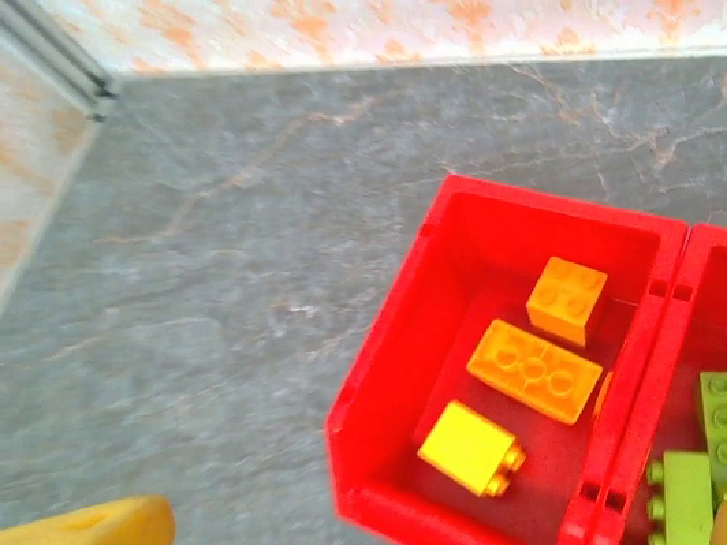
Question: Which lateral direction decreases the gripper's distance from the orange lego at (526,368)?
Answer: right

Question: Which lateral direction decreases the gripper's distance from the lime-green studded brick at (685,506)?
Answer: right

Question: quick one: in the image, would the orange lego at (526,368) go down or up to get to the lime-green studded brick at (685,506)?
Answer: down

